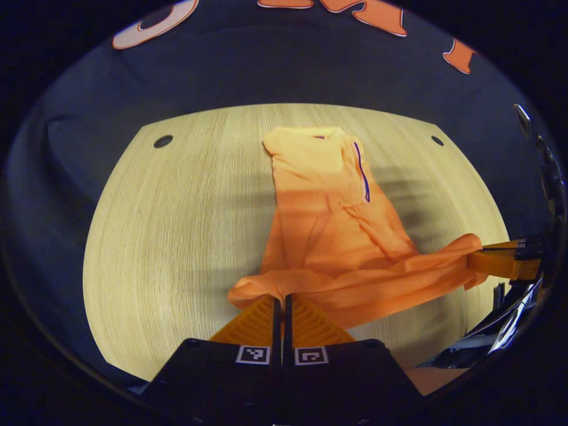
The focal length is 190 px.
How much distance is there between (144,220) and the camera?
279 mm

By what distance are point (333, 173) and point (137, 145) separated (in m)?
0.552

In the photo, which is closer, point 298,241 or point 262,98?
point 298,241

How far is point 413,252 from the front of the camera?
238 mm

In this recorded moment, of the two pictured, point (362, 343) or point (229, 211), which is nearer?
point (362, 343)

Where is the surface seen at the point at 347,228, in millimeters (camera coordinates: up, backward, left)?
(-26, -269, -93)

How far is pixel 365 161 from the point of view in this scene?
0.346 metres

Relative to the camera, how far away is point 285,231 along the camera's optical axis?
267 mm

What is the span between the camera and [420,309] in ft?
0.659

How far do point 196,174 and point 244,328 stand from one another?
32.9cm

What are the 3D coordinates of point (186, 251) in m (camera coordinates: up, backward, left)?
(-0.065, -0.253, 0.147)

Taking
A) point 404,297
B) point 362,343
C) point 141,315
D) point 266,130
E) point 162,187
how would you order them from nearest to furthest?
1. point 362,343
2. point 404,297
3. point 141,315
4. point 162,187
5. point 266,130

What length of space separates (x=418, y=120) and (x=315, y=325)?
85.0 cm

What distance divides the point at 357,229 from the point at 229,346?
0.249 metres

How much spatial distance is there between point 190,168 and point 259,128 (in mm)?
204

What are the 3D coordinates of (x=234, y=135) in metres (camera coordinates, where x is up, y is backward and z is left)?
(0.211, -0.407, 0.117)

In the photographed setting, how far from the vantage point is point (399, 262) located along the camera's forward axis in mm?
230

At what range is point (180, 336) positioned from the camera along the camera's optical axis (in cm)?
18.1

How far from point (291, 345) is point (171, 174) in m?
0.396

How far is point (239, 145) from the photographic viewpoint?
15.12 inches

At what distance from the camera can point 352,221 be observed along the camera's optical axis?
27.6 centimetres

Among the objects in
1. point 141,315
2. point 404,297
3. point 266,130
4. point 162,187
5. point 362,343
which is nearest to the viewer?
point 362,343

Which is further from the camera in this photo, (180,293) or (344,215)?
(344,215)
